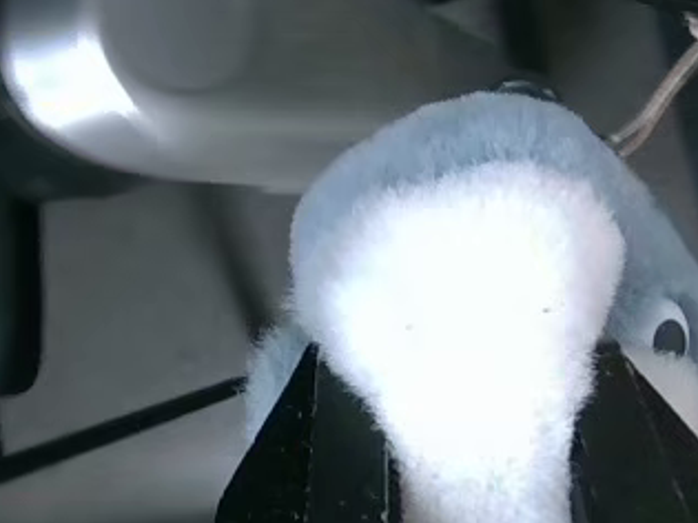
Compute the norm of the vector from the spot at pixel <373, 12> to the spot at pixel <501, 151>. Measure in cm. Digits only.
29.3
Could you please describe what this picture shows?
A pale blue-grey and white plush toy with a round cartoon eye sits between the black jaws of a gripper, with a shiny silvery metal part and a grey surface behind it.
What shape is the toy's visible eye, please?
Round.
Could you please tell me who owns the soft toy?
I'm afraid the photo can't show who owns it.
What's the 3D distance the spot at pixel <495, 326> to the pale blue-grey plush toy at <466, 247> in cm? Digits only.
0.7
